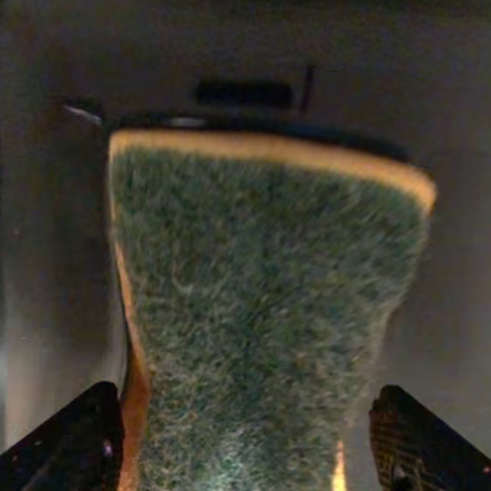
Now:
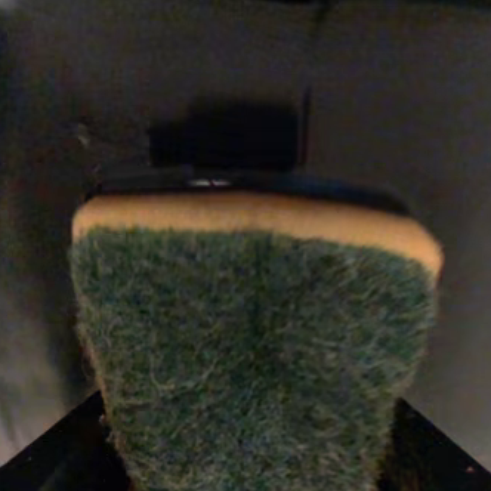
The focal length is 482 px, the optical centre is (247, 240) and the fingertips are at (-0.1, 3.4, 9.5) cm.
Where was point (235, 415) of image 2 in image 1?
[242, 328]
